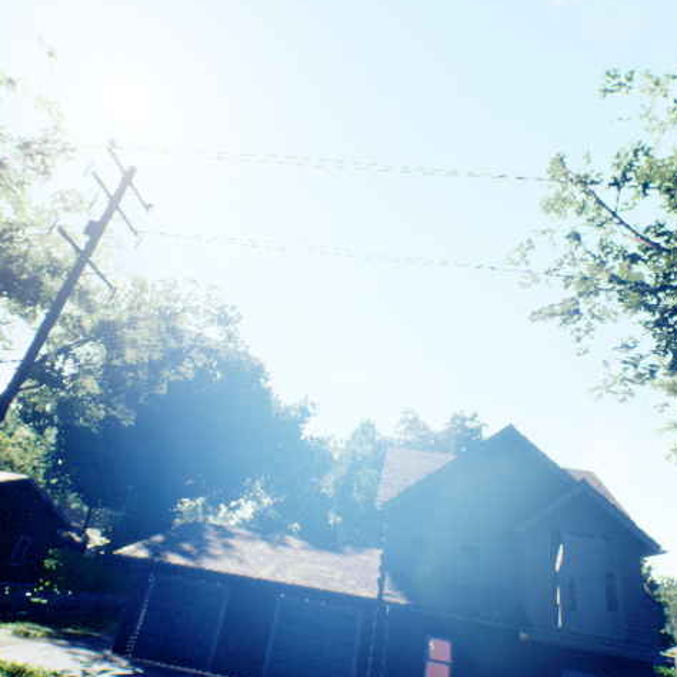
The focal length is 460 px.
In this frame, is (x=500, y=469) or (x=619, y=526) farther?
(x=500, y=469)

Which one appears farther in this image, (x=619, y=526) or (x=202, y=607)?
(x=202, y=607)

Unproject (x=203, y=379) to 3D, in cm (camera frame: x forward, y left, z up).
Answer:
(4636, 1347, -434)

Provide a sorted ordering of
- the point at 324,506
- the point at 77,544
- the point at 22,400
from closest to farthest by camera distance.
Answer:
1. the point at 22,400
2. the point at 77,544
3. the point at 324,506

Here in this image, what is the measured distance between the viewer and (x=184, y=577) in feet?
61.9

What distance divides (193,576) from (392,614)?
329 inches

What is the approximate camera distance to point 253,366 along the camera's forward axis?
51.1m

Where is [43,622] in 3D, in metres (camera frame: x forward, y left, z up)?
(22.15, 14.34, -13.94)

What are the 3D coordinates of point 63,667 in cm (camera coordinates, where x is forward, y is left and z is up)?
(1419, 862, -1043)

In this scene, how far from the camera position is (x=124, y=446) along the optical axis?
40421mm

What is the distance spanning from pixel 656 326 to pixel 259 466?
138ft

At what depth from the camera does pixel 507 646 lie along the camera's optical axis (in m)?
16.3

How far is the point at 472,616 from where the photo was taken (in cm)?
1595

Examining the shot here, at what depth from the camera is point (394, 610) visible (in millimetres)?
17363

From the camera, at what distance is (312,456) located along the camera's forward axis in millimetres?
50573

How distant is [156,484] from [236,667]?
27.5m

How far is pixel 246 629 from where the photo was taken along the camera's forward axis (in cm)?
1762

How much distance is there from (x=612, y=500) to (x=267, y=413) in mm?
35234

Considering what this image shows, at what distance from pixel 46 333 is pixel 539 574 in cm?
1763

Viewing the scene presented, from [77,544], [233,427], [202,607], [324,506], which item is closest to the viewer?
[202,607]

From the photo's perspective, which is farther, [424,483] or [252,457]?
[252,457]

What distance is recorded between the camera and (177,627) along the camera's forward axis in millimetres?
17978

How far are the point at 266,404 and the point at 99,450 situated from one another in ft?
54.0
